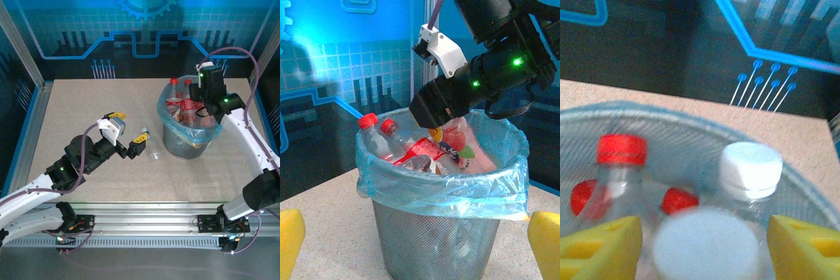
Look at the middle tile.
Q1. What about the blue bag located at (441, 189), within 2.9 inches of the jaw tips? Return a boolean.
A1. false

